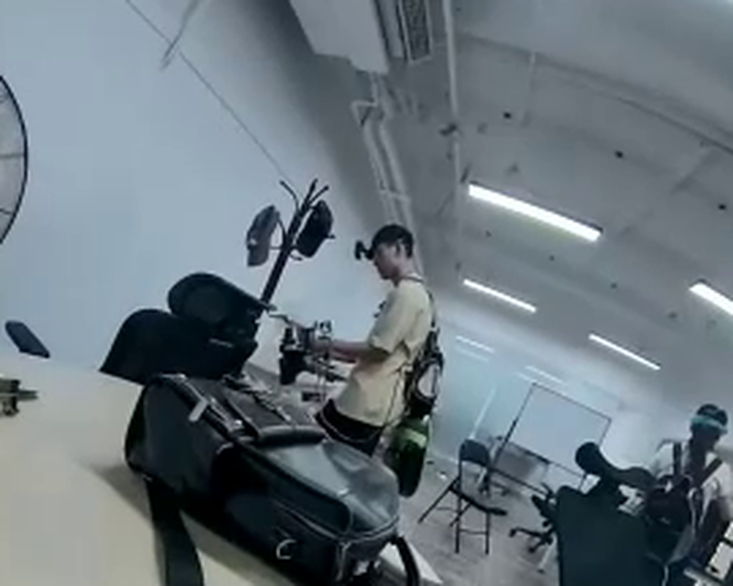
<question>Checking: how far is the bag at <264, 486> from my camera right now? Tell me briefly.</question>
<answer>About 35 centimetres from the camera.</answer>
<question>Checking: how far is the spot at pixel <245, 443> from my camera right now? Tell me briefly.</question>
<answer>About 37 centimetres from the camera.</answer>
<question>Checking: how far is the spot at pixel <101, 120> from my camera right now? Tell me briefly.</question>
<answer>About 164 centimetres from the camera.</answer>
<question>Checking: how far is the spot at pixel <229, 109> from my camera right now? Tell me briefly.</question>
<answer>About 244 centimetres from the camera.</answer>
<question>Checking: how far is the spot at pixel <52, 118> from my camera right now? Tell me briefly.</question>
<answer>About 141 centimetres from the camera.</answer>
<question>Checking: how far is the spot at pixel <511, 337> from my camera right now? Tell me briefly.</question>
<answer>About 528 centimetres from the camera.</answer>
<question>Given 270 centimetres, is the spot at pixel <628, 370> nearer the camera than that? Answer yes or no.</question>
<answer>no</answer>
